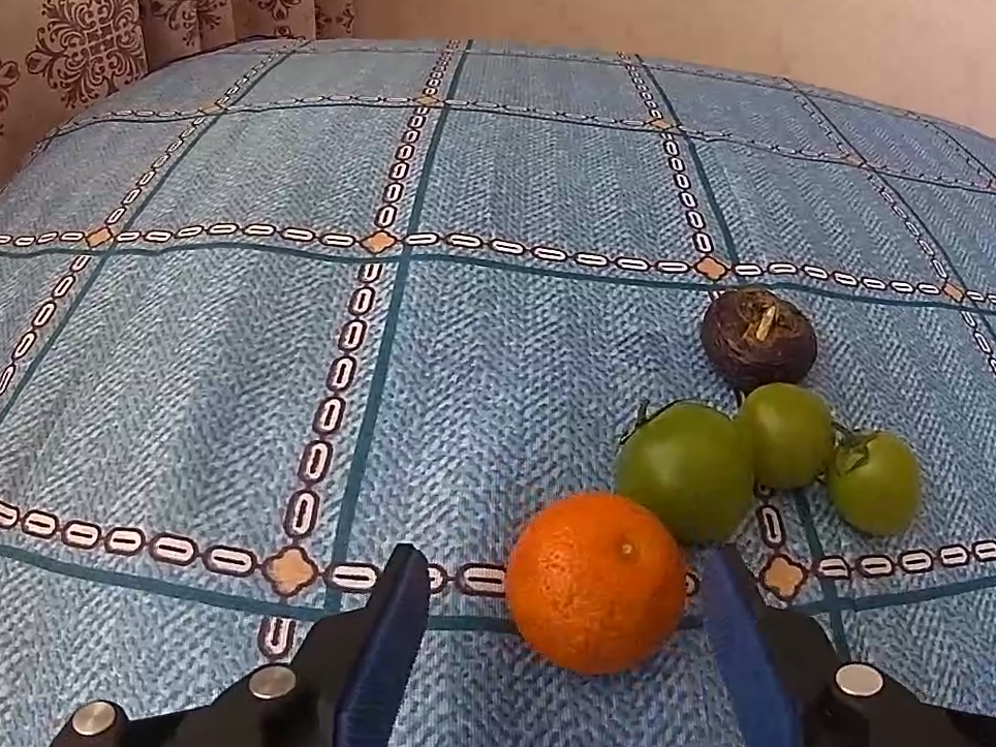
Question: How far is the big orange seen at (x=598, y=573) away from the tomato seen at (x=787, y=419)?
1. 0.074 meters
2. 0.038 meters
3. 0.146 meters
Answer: 1.

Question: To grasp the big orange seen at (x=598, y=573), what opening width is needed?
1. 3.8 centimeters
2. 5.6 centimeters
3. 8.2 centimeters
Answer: 1.

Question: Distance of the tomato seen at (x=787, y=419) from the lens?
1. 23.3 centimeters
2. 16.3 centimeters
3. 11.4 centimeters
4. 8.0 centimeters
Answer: 2.

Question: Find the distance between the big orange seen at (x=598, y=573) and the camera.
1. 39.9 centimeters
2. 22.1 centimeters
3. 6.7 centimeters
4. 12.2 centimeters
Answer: 4.

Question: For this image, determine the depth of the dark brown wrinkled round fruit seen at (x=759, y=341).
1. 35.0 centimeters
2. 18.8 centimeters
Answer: 2.

